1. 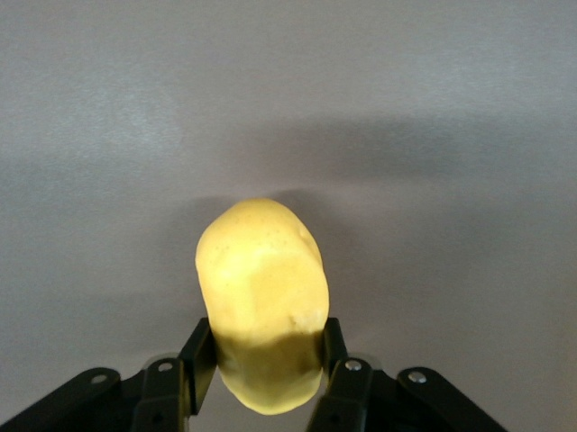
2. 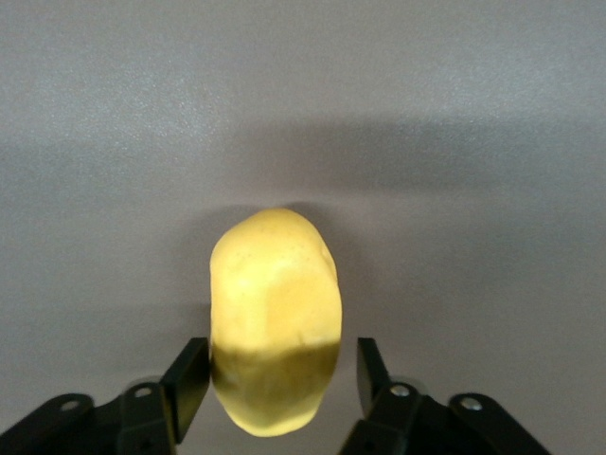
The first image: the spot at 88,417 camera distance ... 0.098 m
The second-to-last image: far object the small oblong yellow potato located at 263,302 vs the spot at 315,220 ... The spot at 315,220
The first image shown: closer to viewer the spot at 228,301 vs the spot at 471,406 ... The spot at 471,406
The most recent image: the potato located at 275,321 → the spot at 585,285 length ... 0.159 m
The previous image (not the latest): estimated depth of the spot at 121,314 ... 0.188 m
